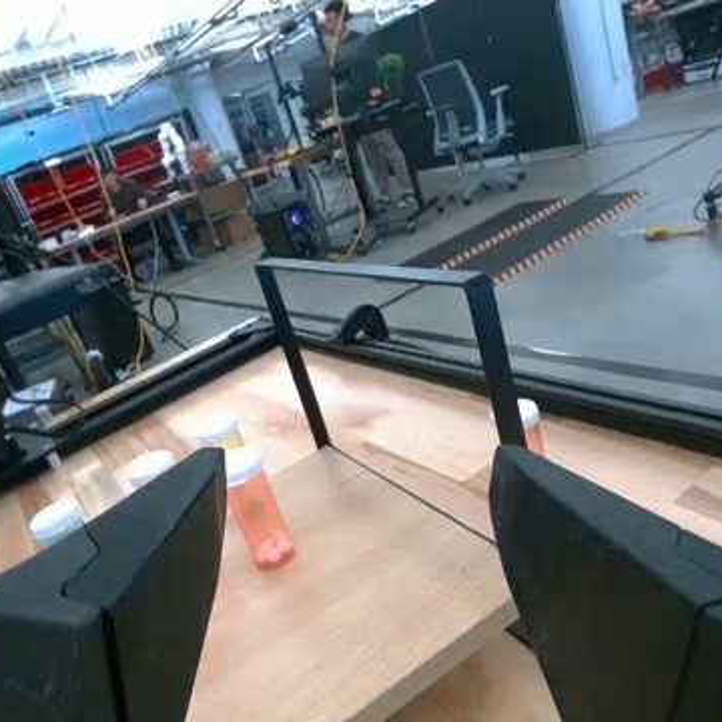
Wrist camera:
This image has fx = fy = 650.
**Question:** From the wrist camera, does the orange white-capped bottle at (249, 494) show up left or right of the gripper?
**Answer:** Hmm, left.

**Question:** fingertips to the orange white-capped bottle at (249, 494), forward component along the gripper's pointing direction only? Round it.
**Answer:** About 0.20 m, forward only.

